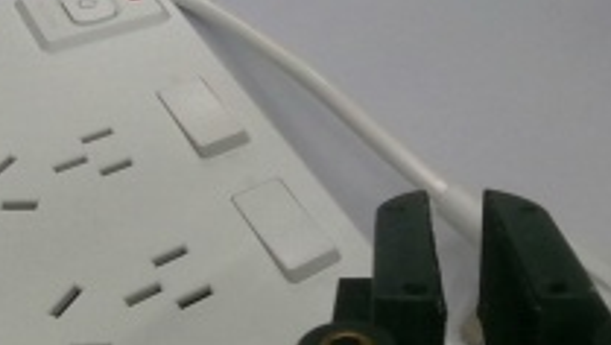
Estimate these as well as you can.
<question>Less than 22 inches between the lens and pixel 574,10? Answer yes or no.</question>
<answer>yes</answer>
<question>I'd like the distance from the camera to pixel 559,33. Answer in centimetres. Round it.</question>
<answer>26</answer>
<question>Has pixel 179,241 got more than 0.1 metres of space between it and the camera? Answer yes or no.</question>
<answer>yes</answer>
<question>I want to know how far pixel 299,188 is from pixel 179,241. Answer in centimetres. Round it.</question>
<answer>3</answer>
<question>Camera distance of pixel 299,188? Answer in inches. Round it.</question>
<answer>7</answer>
